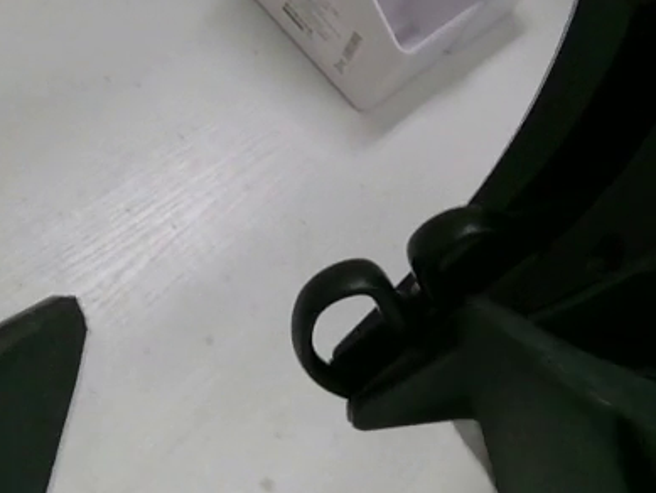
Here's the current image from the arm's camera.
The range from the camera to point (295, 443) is 36.5 centimeters.
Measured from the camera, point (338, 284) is 14.6 centimeters away.
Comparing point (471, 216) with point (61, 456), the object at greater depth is point (61, 456).
